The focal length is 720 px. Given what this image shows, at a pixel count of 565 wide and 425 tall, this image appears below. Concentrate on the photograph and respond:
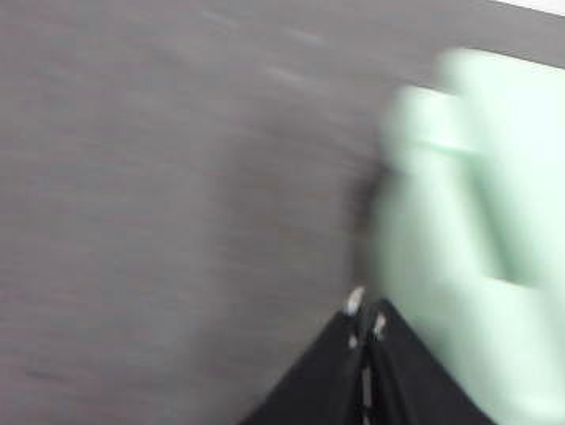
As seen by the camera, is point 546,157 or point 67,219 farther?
point 67,219

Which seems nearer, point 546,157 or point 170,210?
point 546,157

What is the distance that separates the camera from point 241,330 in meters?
0.289

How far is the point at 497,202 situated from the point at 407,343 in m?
0.165

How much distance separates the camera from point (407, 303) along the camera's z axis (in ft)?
0.864

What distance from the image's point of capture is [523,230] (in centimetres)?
23.5

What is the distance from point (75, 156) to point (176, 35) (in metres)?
0.158

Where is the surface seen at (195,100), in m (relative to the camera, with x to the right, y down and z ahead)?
(-0.050, -0.065, 0.421)

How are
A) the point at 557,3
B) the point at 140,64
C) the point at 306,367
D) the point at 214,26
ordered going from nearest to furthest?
the point at 306,367
the point at 140,64
the point at 214,26
the point at 557,3

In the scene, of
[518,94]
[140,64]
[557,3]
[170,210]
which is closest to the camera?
[518,94]

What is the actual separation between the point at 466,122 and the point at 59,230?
0.574ft

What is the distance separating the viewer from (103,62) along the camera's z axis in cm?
43.3

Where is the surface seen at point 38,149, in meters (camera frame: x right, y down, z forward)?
(-0.113, -0.030, 0.352)

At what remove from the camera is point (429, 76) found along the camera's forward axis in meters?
0.523

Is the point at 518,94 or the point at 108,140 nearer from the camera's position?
the point at 518,94

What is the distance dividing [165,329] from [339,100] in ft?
0.744

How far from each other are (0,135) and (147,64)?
0.374 feet

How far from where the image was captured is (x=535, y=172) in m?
0.258

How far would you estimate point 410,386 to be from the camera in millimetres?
90

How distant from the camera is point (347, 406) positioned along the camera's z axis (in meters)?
0.096

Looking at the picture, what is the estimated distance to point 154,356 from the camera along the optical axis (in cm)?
27.2

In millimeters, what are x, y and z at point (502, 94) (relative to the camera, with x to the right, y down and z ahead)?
(97, -52, 308)

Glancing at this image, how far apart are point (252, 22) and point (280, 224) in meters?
0.234
